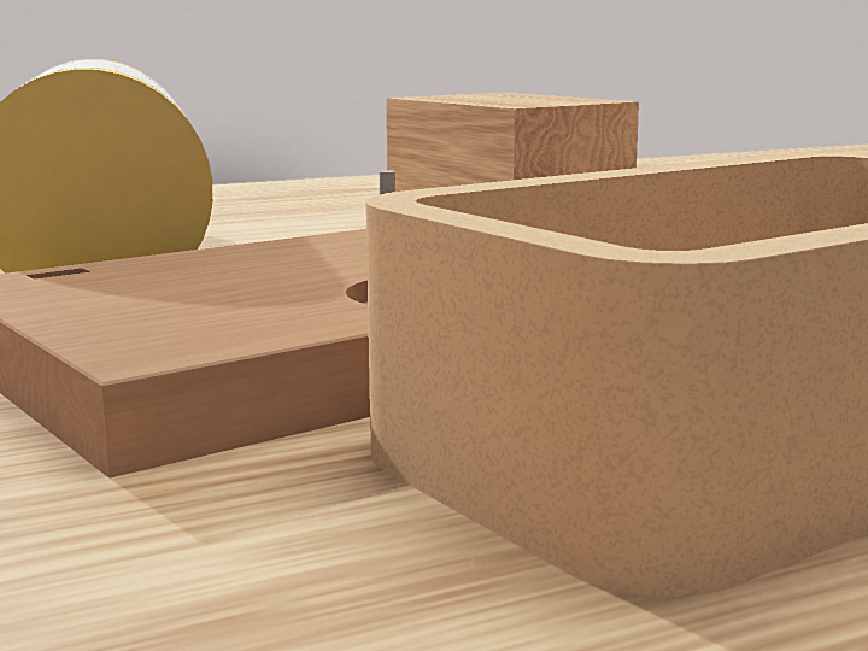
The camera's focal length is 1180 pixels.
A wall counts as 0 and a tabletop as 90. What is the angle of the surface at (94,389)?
1°.
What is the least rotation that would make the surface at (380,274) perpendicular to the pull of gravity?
90°.
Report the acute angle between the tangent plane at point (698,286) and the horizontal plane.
90°.
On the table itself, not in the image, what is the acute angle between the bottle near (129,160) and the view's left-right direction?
75°.
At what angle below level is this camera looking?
14°.
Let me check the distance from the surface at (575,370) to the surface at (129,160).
208 mm.
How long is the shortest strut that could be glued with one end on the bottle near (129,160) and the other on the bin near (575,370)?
130 mm.
